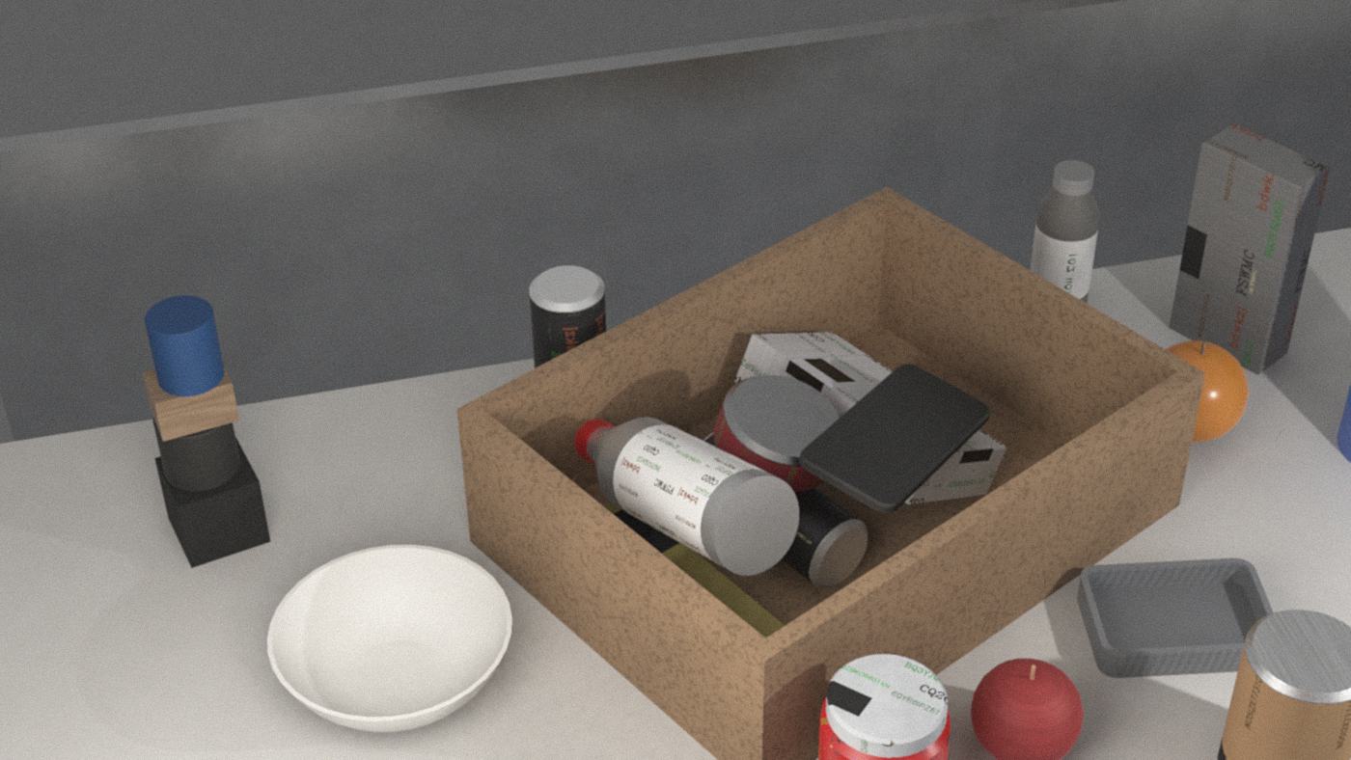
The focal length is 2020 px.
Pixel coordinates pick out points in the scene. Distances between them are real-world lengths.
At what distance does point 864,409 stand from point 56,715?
0.562 m

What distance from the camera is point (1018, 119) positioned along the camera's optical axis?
69.01 inches

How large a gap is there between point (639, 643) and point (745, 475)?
0.128m

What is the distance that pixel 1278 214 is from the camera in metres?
1.456

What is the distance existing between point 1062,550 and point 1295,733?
0.223 metres

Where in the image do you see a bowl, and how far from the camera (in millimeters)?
[390,637], 1328 millimeters

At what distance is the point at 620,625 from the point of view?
4.185 ft

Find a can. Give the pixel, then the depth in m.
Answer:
(774, 425), 1.346 m

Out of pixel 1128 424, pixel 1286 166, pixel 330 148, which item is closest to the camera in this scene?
pixel 1128 424

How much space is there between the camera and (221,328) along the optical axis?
5.527ft

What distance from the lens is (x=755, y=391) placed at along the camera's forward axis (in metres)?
1.366

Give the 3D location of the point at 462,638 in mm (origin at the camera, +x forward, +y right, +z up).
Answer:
(1317, -139, -169)

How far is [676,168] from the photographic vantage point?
1.697 m

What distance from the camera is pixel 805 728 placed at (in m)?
1.221

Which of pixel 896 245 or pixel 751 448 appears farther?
pixel 896 245

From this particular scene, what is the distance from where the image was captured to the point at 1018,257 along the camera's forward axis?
185.0cm

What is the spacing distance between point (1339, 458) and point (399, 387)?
0.698m

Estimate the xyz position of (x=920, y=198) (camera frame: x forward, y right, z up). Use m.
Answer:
(1.780, 0.216, 0.160)

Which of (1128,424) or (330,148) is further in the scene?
(330,148)
